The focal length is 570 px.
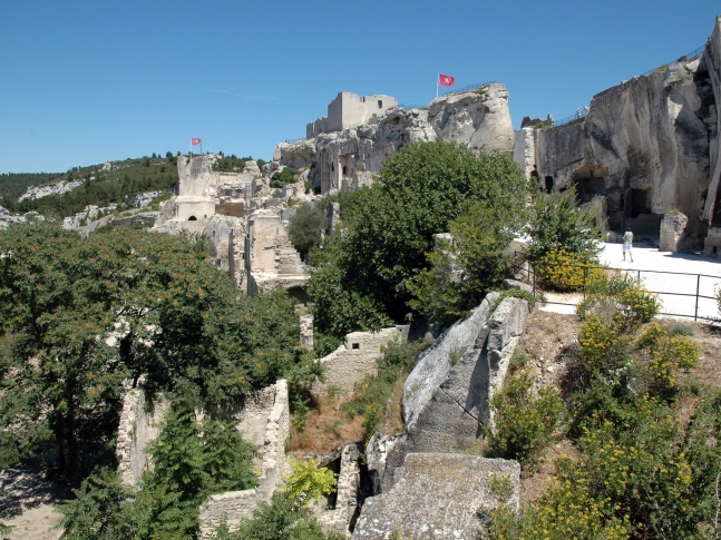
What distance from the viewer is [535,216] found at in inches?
425

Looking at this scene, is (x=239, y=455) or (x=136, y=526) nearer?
(x=136, y=526)

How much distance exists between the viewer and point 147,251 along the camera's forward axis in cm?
1194

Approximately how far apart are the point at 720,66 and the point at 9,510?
20733 millimetres

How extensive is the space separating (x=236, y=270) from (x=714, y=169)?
16.6 m

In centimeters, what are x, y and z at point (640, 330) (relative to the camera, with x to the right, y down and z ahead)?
(384, 83, 788)

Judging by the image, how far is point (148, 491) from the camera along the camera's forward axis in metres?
8.21

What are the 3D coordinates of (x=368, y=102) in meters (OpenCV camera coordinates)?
(0.71, -15.35, 52.39)

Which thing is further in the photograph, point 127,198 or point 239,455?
point 127,198

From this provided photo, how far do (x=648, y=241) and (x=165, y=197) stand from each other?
47265 millimetres

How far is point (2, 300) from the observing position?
450 inches

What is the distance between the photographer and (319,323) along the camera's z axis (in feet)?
51.3

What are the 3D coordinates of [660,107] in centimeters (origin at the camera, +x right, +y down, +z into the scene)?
(1039, -564, 1992)

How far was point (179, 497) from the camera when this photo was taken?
332 inches

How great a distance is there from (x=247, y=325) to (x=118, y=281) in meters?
2.79

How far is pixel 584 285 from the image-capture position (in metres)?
9.59

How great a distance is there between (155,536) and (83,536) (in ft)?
4.23

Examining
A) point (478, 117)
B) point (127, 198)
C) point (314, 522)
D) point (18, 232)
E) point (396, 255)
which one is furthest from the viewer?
point (127, 198)

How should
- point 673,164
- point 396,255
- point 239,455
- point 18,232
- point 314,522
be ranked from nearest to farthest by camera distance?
point 314,522, point 239,455, point 18,232, point 396,255, point 673,164

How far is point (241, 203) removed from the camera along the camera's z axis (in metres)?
43.4

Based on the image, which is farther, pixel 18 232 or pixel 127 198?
pixel 127 198

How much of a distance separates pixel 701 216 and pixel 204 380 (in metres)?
16.1

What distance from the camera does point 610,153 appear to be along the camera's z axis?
24.2 meters
